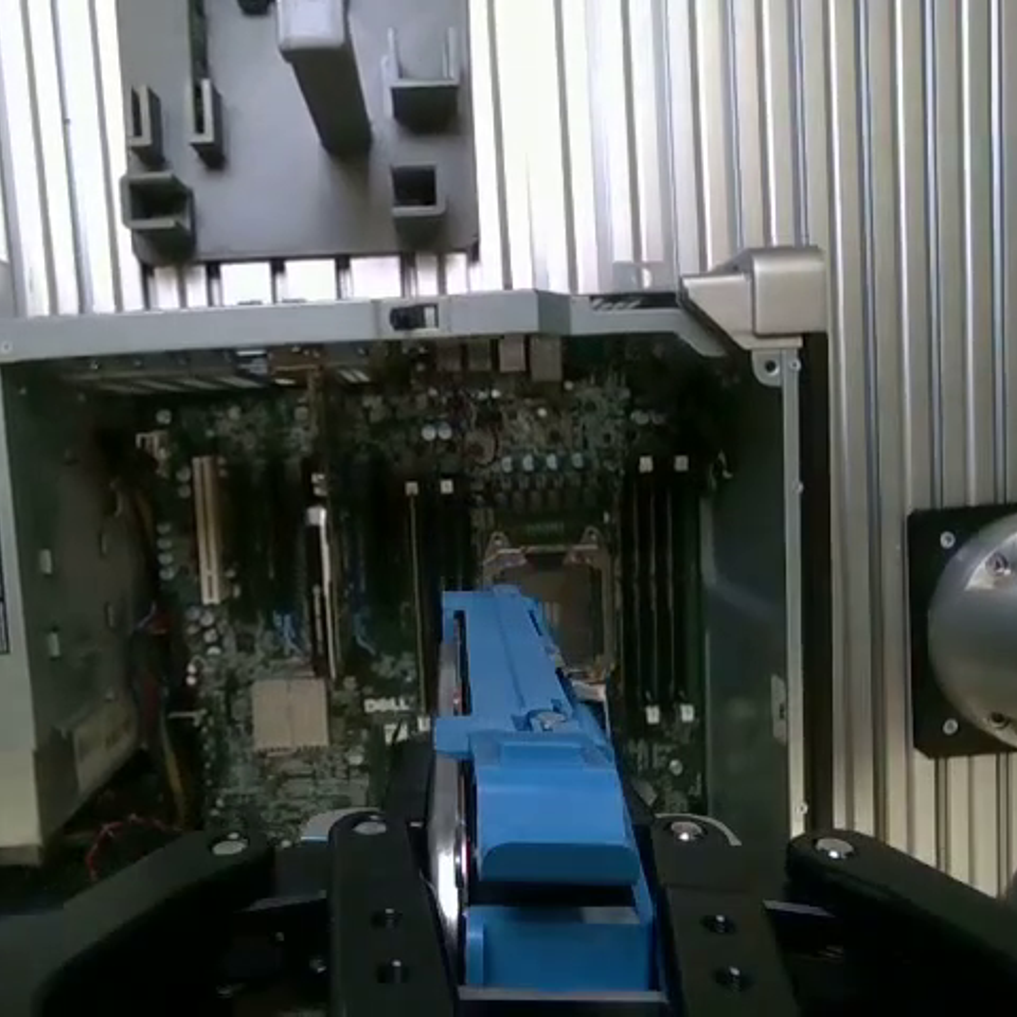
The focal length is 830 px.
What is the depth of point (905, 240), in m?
0.50
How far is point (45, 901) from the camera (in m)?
0.41
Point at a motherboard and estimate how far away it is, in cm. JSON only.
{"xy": [433, 496], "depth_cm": 48.7}
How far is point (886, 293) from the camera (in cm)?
50.5
